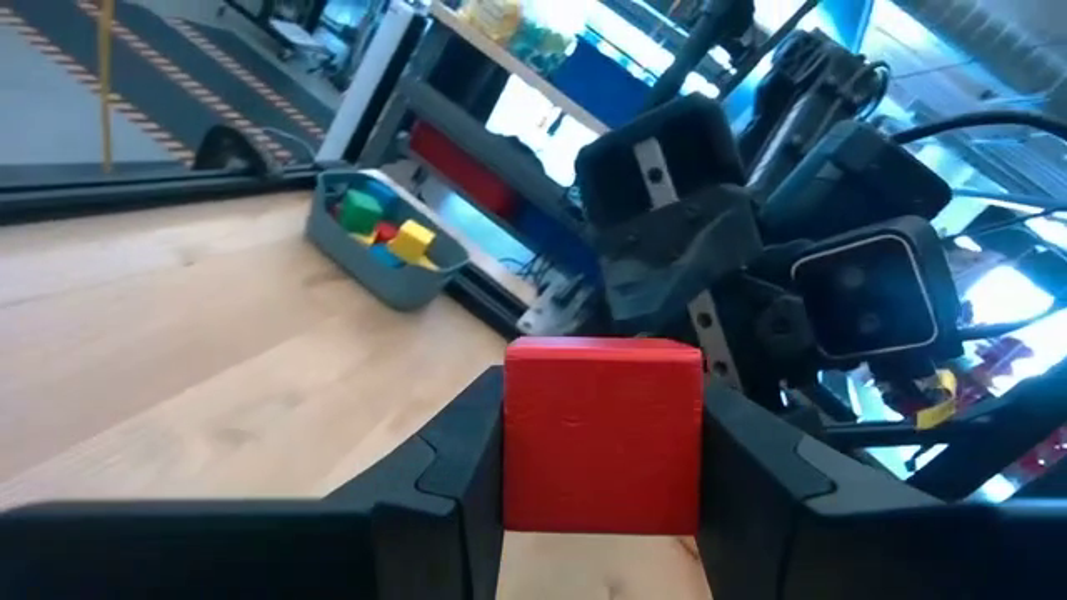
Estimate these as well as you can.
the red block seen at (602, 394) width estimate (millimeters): 30
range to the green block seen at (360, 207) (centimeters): 51
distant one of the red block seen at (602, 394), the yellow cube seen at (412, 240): yellow cube
